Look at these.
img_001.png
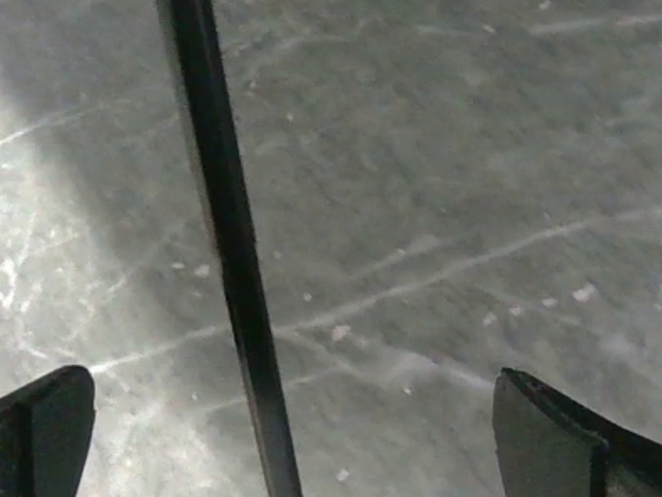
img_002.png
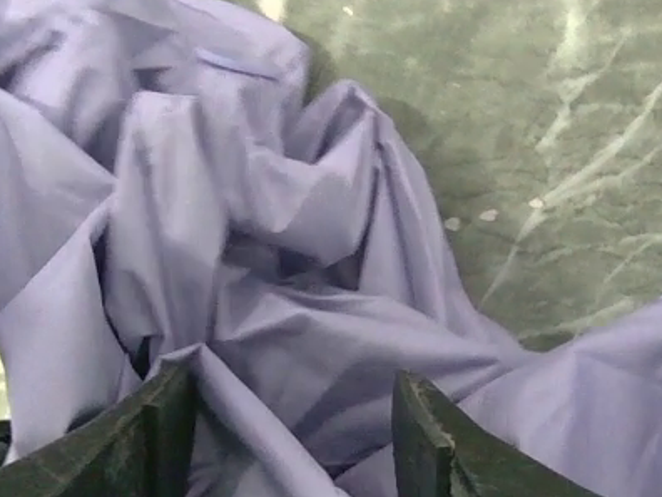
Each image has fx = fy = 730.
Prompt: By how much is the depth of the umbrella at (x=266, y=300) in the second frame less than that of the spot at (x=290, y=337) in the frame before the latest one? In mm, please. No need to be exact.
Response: 110 mm

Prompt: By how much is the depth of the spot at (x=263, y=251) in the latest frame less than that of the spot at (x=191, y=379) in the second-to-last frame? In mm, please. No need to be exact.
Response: 116 mm

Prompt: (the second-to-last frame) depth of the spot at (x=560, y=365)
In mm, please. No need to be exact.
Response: 224 mm

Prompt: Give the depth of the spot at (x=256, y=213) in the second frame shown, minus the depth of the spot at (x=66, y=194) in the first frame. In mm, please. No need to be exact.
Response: -182 mm

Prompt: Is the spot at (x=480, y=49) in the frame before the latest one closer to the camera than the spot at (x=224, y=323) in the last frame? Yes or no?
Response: no

